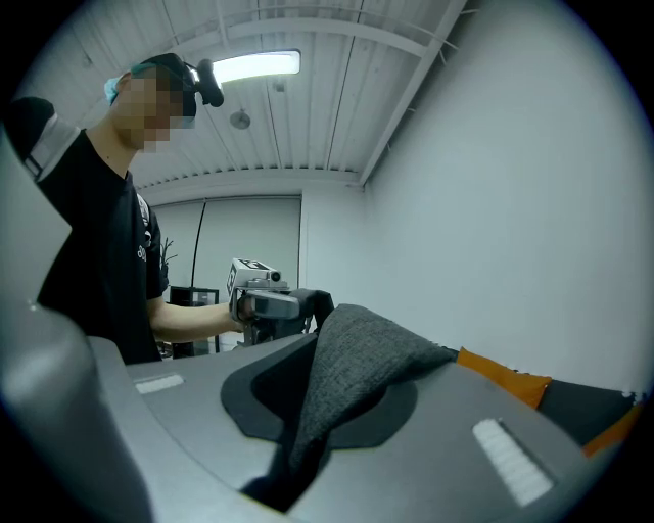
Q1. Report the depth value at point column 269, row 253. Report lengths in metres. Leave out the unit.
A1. 2.17

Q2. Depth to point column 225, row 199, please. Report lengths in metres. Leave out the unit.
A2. 2.23

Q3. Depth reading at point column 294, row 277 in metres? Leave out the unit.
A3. 2.15

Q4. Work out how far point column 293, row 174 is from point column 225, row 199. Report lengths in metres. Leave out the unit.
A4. 1.24

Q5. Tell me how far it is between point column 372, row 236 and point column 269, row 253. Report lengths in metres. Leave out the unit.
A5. 1.51

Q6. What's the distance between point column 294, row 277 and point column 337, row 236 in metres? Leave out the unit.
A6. 0.84

